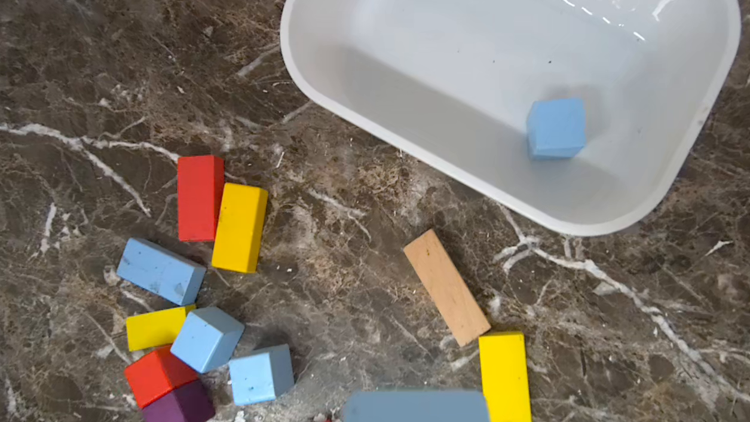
approx. length of the small blue block at 161,272 - 6.4 cm
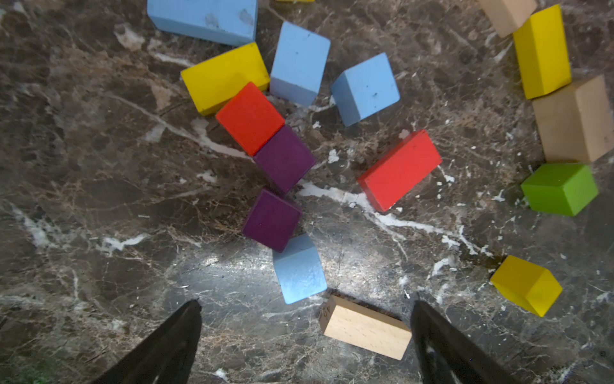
approx. length of the orange-red block at 412,160 - 6.3 cm
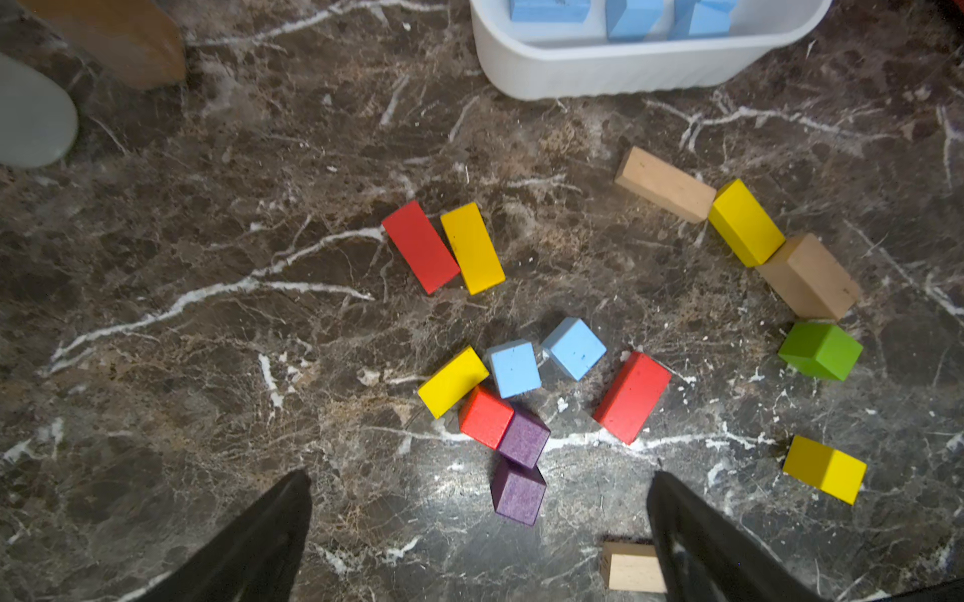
approx. length of the yellow block at 463,224 - 5.9 cm
